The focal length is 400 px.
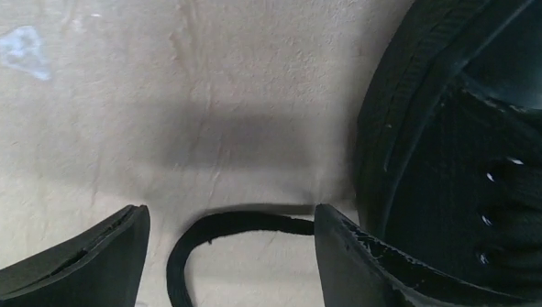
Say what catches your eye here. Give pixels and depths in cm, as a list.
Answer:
- black canvas sneaker (453, 198): 10.9 cm
- beige tabletop (224, 143): 13.7 cm

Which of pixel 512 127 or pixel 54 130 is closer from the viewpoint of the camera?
pixel 512 127

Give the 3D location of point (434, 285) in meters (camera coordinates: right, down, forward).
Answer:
(0.031, 0.025, 0.078)

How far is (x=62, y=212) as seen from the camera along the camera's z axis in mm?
157

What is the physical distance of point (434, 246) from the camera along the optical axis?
0.398ft

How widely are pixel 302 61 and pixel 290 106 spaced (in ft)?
0.05

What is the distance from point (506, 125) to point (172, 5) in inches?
3.45

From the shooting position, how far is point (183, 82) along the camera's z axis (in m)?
0.12

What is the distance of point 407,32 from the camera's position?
10.3cm

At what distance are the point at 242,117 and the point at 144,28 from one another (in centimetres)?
4.1

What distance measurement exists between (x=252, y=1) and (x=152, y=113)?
0.05 m

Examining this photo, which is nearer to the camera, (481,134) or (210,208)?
(481,134)

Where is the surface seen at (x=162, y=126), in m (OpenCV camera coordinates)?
(-0.037, -0.009, 0.132)

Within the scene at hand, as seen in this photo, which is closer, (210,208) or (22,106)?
(22,106)

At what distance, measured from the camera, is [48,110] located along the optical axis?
0.13 meters

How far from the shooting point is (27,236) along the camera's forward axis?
167mm

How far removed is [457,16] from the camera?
0.08 metres

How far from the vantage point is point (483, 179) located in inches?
3.99
